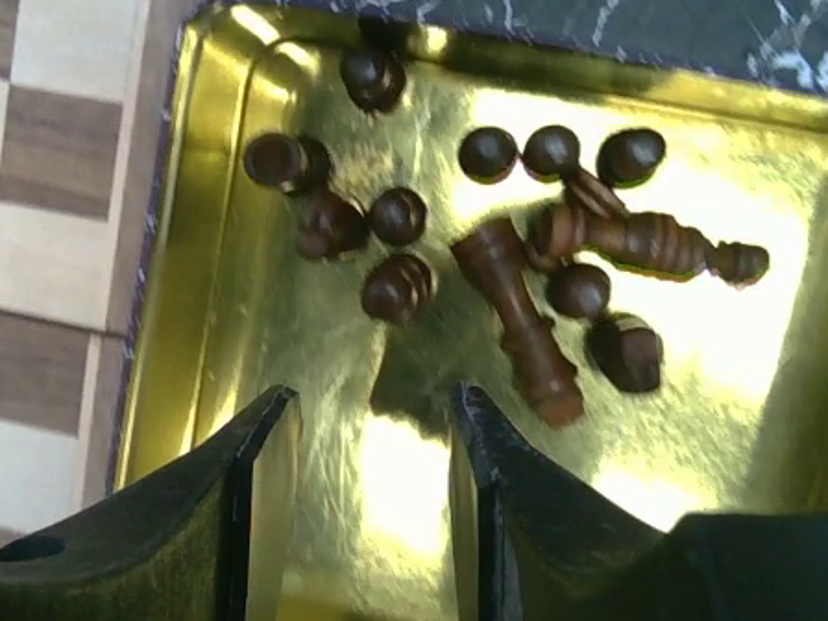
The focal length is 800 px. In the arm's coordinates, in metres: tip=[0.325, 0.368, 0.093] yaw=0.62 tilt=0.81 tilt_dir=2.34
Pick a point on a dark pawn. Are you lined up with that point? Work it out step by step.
Dark pawn: pixel (400, 283)
Spot straight below the gripper: (415, 355)
Error right in the picture ≈ -0.002 m
Error up in the picture ≈ 0.020 m
Picture right, in the arm's axes = (cos(yaw), sin(yaw)) = (cos(0.62), sin(0.62)) = (0.814, 0.581)
Picture up, in the arm's axes = (-sin(yaw), cos(yaw)) = (-0.581, 0.814)
Move = error right * picture right + error up * picture up = -0.002 * (0.814, 0.581) + 0.020 * (-0.581, 0.814) = (-0.013, 0.015) m
New position = tip + move = (0.325, 0.368) + (-0.013, 0.015) = (0.312, 0.383) m
Distance to move = sqrt((-0.013)^2 + 0.015^2) = 0.01985 m
Lined up (within 0.02 m)? 0.01985 < 0.02, so yes
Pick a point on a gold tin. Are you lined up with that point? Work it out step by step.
Gold tin: pixel (791, 422)
Spot straight below the gripper: (415, 355)
Error right in the picture ≈ 0.099 m
Error up in the picture ≈ -0.016 m
Picture right, in the arm's axes = (cos(yaw), sin(yaw)) = (cos(0.62), sin(0.62)) = (0.814, 0.581)
Picture up, in the arm's axes = (-sin(yaw), cos(yaw)) = (-0.581, 0.814)
Move = error right * picture right + error up * picture up = 0.099 * (0.814, 0.581) + (-0.016) * (-0.581, 0.814) = (0.090, 0.044) m
New position = tip + move = (0.325, 0.368) + (0.090, 0.044) = (0.415, 0.412) m
Distance to move = sqrt(0.090^2 + 0.044^2) = 0.100 m
Lined up (within 0.02 m)? 0.100 >= 0.02, so no
